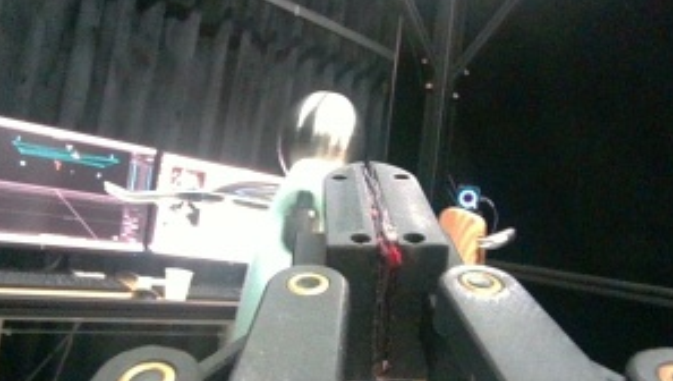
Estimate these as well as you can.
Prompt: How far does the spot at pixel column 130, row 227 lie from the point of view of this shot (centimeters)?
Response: Maybe 152.8 cm.

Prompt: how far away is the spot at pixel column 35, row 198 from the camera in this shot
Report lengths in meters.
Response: Roughly 1.359 m from the viewpoint.

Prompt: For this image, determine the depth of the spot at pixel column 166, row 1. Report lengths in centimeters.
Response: Estimated at 201.4 cm.

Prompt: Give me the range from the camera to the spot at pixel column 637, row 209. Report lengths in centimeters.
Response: That's 123.3 cm.

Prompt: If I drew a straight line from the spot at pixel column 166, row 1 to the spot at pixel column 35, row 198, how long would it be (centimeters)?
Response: Just about 105.5 cm.

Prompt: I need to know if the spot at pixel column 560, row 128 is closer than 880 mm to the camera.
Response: no

